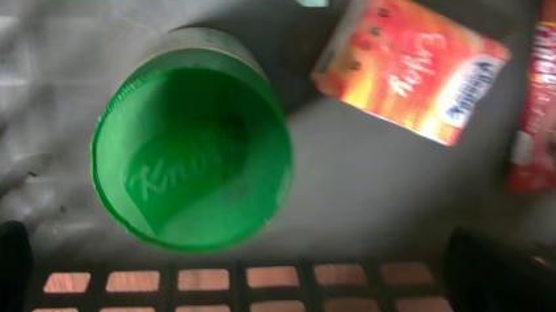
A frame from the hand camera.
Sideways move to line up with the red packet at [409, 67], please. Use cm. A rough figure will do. 8 centimetres right, roughly.
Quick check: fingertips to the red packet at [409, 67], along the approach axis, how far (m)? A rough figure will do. 0.10 metres from the fingertips.
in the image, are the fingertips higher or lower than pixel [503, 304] In the image, the fingertips appear higher than pixel [503, 304].
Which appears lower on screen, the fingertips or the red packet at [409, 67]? The fingertips are lower in the photo.
